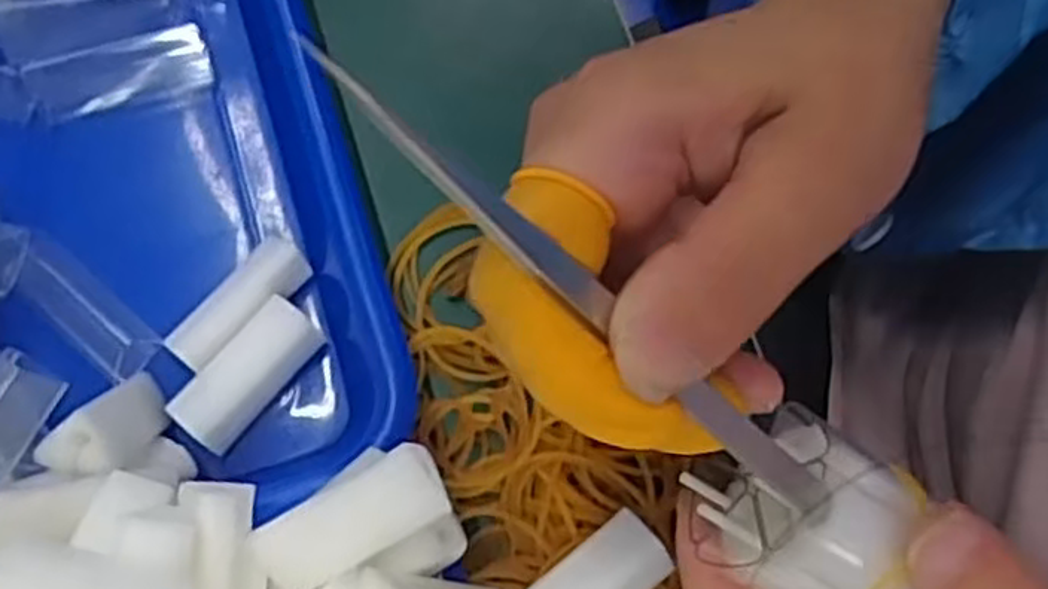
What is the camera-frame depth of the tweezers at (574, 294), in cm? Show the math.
Edges: (296, 36), (818, 505)
Real size across the line of sight ≈ 12.2 cm
Size in pixels = √((818 − 296)² + (505 − 36)²) = 702 px
Focal length ≈ 990 px
Depth = focal length × real size ÷ size in pixels = 990 × 12.2 ÷ 702 = 17.2 cm
